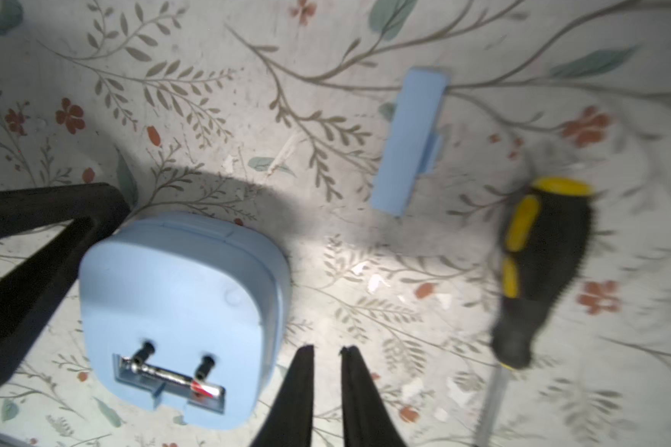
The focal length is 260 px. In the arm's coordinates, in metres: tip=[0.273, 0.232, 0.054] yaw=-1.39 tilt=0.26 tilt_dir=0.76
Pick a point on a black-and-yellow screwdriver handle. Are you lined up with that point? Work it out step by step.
Black-and-yellow screwdriver handle: at (549, 229)
Spot straight below the gripper: (344, 288)
Error right in the image ≈ 0.080 m
Error up in the image ≈ 0.043 m
Image right, in the arm's axes = (cos(yaw), sin(yaw)) = (cos(-1.39), sin(-1.39)) = (0.180, -0.984)
Image up, in the arm's axes = (-sin(yaw), cos(yaw)) = (0.984, 0.180)
Move = error right · image right + error up · image up = 0.080 · (0.180, -0.984) + 0.043 · (0.984, 0.180) = (0.057, -0.071) m
Target = tip + move = (0.273, 0.232) + (0.057, -0.071) = (0.330, 0.161) m
Distance to move = √(0.057² + (-0.071)²) = 0.091 m
Lined up (within 0.02 m)? 0.091 ≥ 0.02, so no
